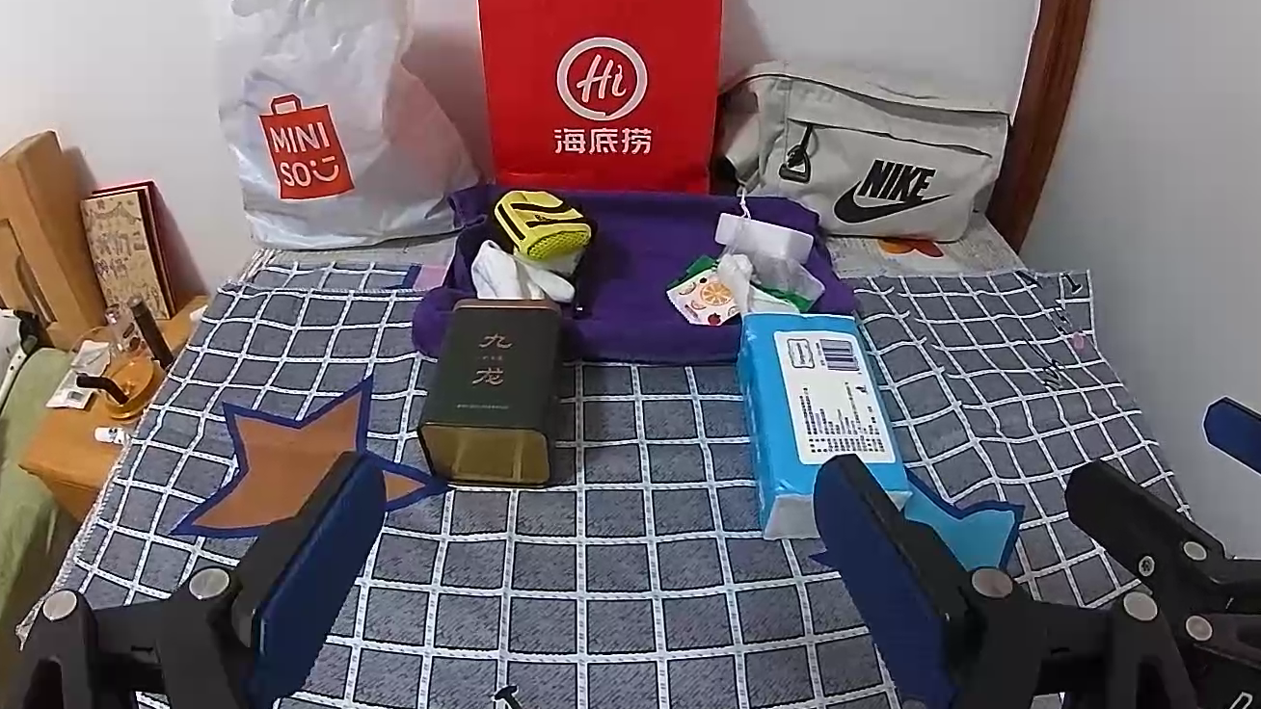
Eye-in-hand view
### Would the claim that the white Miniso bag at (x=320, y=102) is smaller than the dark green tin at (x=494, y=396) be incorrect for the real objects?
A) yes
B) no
A) yes

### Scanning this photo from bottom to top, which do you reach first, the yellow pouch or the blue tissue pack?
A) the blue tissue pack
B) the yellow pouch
A) the blue tissue pack

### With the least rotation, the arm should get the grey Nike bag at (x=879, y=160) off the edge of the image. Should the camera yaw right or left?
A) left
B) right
A) left

